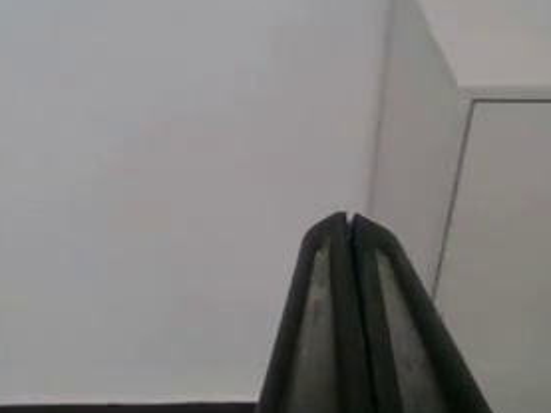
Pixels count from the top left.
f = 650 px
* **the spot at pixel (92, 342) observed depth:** 86.5 centimetres
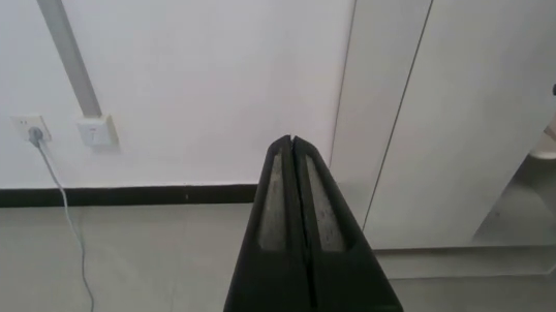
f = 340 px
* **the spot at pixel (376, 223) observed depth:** 60.8 centimetres
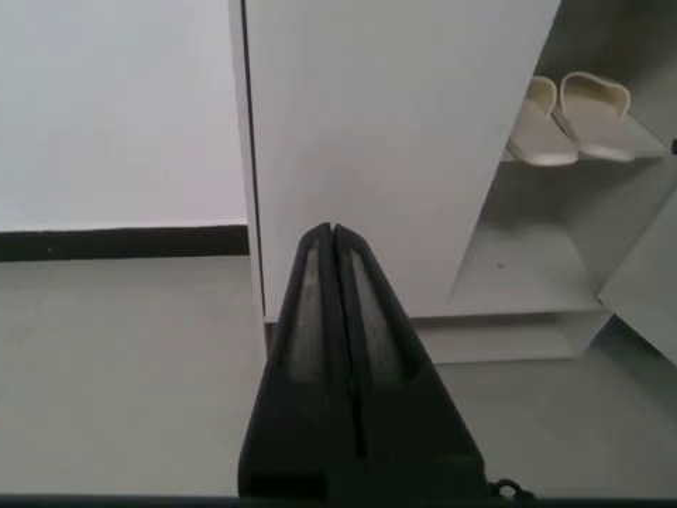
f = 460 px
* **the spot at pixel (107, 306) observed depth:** 69.6 centimetres
